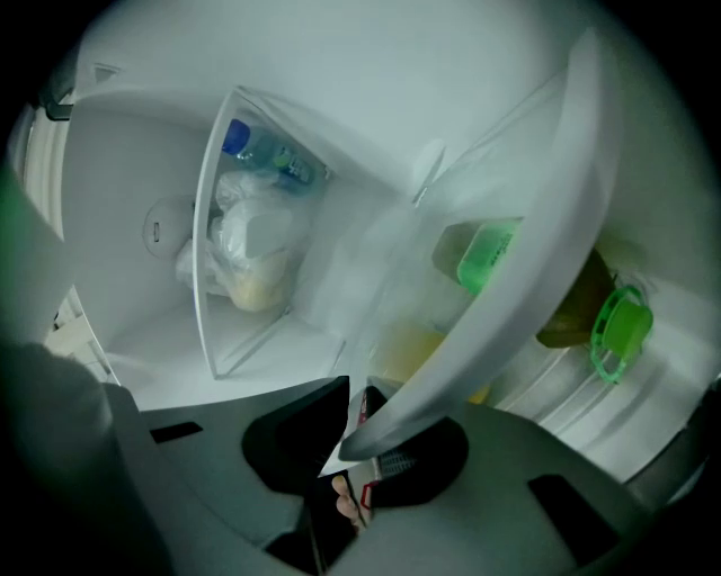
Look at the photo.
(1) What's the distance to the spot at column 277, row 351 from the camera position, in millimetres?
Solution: 362
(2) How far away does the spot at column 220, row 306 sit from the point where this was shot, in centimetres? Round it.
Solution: 38
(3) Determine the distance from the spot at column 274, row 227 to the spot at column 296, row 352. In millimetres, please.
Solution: 283
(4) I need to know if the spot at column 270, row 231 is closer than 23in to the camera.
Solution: Yes
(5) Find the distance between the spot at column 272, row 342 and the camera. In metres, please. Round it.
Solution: 0.38
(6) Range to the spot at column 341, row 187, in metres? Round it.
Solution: 0.35
